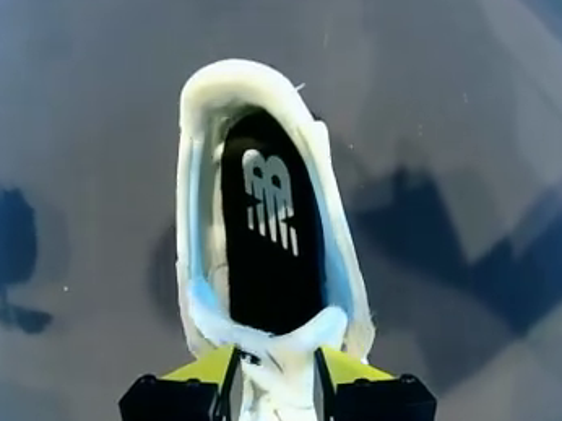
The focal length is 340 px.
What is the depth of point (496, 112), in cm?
23.2
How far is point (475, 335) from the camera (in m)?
0.23
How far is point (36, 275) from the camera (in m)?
0.24
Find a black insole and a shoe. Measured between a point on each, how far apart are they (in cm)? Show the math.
Black insole: at (273, 231), depth ≈ 19.3 cm
Shoe: at (270, 277), depth ≈ 19.7 cm
Difference across the image ≈ 2.7 cm
Depth difference = 19.7 - 19.3 = 0.4 cm
Total distance = sqrt(difference across the image^2 + depth difference^2) = sqrt(2.7^2 + 0.4^2) = 2.7 cm
